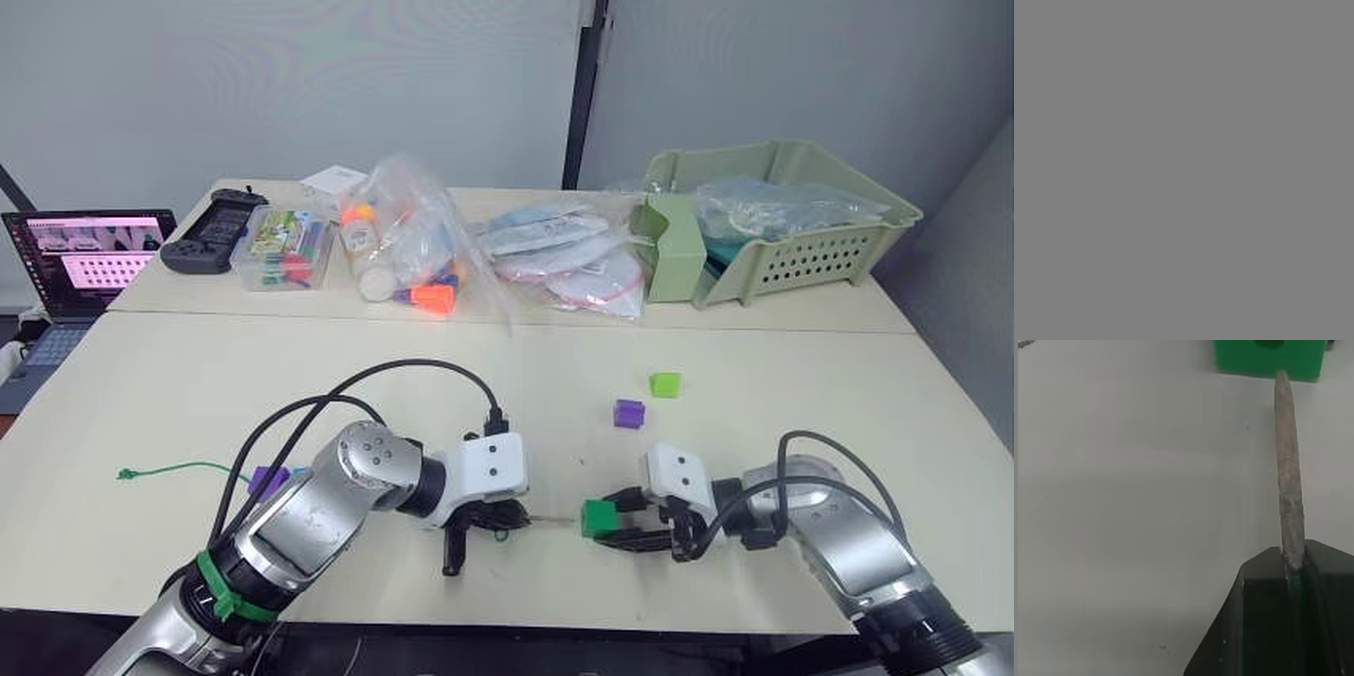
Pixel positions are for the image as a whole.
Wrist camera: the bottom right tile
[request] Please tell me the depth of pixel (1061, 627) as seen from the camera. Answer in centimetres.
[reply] ~11.3 centimeters
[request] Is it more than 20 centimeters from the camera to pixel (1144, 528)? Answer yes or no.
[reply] No
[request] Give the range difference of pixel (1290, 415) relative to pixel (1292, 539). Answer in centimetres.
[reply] ~2.6 centimeters
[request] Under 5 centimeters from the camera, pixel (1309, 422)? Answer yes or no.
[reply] No
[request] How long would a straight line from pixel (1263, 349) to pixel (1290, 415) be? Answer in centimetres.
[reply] ~1.8 centimeters
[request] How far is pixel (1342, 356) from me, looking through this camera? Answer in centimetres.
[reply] ~13.2 centimeters
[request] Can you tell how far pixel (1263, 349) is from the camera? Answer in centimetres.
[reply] ~12.3 centimeters
